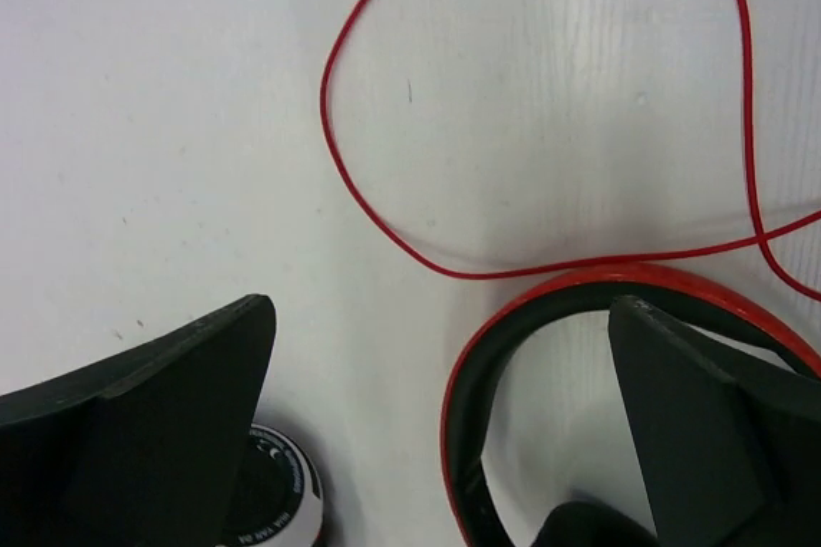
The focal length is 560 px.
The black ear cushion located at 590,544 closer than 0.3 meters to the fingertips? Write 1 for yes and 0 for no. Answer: 1
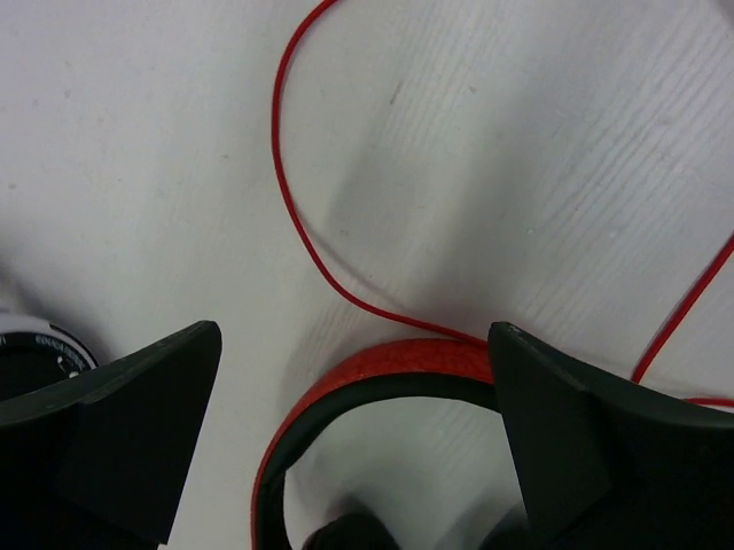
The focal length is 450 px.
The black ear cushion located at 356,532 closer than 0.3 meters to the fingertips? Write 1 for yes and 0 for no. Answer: 1
